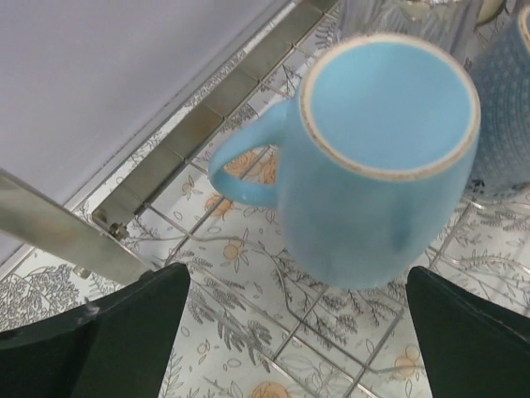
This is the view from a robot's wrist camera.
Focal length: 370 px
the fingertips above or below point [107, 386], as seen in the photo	Above
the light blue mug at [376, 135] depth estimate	10.9 centimetres
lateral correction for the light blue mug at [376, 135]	Right
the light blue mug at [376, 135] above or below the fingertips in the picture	Above
